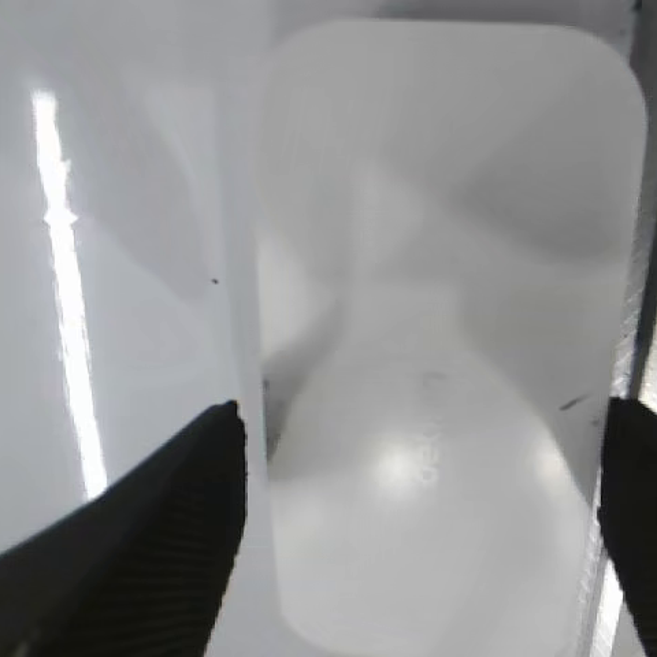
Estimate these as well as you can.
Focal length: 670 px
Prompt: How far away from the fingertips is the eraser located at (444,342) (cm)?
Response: 2.5cm

